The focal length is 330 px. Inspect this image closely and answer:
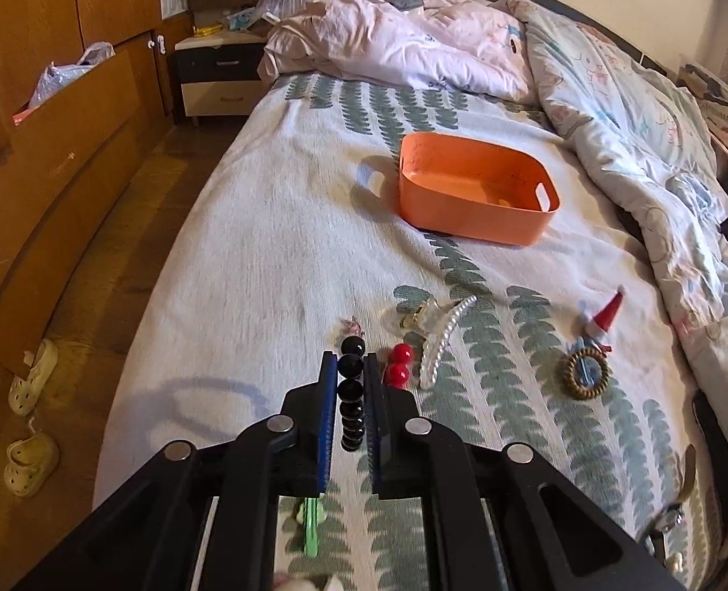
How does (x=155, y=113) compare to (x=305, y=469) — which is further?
(x=155, y=113)

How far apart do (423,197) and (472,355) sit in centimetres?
17.2

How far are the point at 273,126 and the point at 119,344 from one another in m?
0.648

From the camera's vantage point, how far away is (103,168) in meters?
0.681

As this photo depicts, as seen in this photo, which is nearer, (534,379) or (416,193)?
(534,379)

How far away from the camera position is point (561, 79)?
0.628 meters

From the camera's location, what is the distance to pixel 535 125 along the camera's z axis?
2.109 ft

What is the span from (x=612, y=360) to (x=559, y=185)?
0.348 metres

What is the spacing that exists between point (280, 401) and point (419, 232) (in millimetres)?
245

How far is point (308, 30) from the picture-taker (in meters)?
0.594

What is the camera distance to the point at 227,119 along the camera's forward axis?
1284 mm

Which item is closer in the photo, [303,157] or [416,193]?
[416,193]

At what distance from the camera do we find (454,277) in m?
0.336

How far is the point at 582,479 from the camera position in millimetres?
218

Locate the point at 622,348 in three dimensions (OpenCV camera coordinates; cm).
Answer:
(32.4, 7.0, 31.5)

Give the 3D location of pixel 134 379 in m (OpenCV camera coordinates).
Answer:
(-0.208, 0.080, 0.242)

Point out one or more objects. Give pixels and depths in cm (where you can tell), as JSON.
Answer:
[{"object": "black bead bracelet", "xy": [350, 390]}, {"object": "brown coil hair tie", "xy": [585, 373]}, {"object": "small Santa hat clip", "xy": [604, 319], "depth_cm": 29.5}, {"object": "green clip", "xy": [310, 529], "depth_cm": 18.6}, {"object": "orange basket", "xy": [473, 193]}, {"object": "nightstand", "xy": [218, 75], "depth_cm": 103.1}]

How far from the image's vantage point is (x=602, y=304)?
333 millimetres
